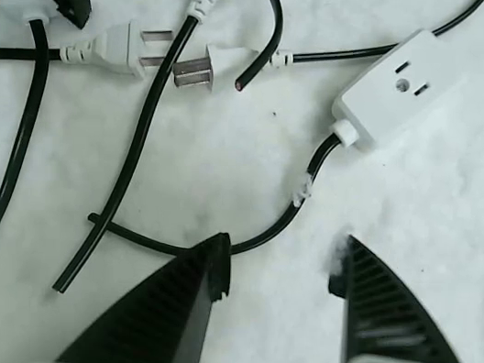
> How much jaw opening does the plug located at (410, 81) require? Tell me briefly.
Approximately 1.1 inches.
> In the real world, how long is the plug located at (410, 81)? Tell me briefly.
Around 2.3 inches, longest side.
